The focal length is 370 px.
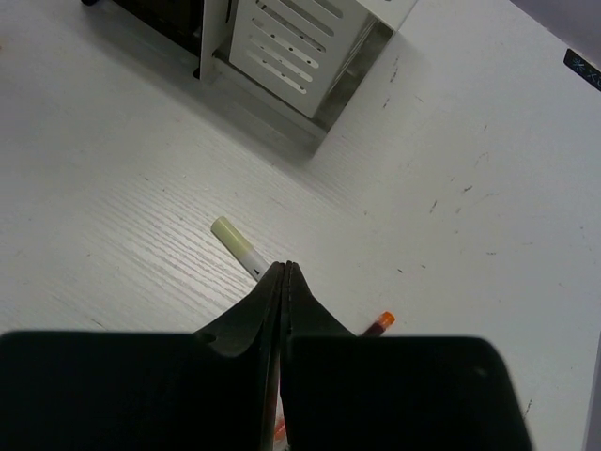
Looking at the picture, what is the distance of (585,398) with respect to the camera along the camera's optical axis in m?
0.29

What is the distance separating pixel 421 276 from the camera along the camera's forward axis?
11.28 inches

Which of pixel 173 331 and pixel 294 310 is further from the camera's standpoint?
pixel 173 331

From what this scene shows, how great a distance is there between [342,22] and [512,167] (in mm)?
247

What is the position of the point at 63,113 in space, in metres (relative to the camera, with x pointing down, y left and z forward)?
(-0.080, 0.162, 0.248)

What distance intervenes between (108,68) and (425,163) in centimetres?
26.6

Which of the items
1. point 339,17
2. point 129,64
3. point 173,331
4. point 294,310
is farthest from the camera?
point 129,64

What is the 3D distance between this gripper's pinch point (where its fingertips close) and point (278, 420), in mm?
87

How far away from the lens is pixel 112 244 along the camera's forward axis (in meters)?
0.23

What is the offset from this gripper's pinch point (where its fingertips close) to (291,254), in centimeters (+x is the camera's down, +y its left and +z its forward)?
(0.0, 0.0, 11.3)

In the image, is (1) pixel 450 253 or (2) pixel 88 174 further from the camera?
(1) pixel 450 253

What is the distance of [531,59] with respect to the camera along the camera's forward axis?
42.3cm

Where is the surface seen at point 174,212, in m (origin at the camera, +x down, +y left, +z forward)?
(-0.012, 0.086, 0.248)

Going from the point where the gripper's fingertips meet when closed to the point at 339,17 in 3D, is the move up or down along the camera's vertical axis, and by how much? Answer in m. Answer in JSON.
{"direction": "up", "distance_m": 0.134}

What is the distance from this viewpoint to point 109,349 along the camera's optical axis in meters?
0.03

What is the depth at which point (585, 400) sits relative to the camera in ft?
0.96

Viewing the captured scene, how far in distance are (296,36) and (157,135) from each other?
11.9 centimetres

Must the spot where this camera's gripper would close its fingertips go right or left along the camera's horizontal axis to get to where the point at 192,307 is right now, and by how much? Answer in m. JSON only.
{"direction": "left", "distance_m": 0.062}

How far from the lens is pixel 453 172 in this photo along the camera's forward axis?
33.2cm

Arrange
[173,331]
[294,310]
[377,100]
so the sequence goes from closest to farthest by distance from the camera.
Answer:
1. [294,310]
2. [173,331]
3. [377,100]

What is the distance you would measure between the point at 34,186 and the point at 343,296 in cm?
21.4

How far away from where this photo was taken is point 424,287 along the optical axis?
28.5cm

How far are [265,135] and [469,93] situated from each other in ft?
0.74

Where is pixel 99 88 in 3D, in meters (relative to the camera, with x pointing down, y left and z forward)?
(-0.102, 0.145, 0.261)

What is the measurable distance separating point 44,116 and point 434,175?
0.30m

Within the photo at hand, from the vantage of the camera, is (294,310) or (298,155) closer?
(294,310)

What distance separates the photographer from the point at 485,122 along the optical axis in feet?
1.20
